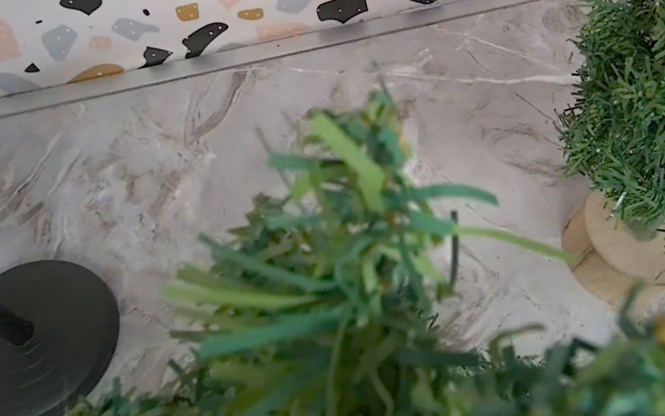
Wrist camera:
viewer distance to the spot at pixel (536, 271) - 45 centimeters
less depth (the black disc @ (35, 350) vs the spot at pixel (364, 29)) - The black disc @ (35, 350)
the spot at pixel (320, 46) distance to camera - 56 centimeters
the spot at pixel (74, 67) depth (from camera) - 53 centimeters
